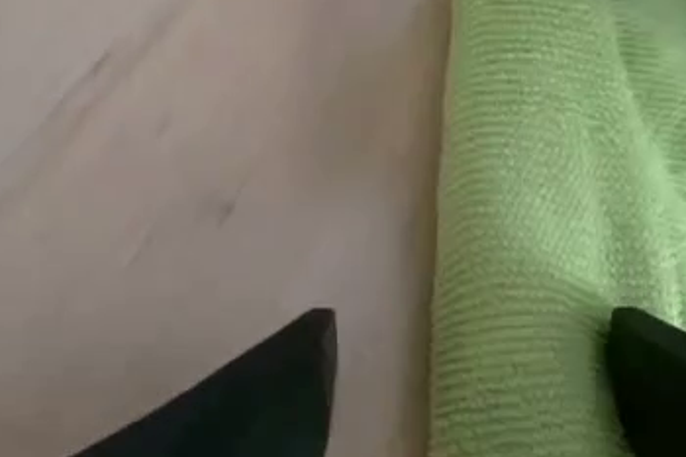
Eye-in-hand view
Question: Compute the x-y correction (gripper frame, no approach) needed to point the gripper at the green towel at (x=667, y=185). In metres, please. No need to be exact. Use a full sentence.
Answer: In the plane normal to the approach direction, the tool must move to align with the green towel by 0.04 metres right and 0.02 metres up.

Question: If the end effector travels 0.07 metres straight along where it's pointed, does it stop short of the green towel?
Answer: nope

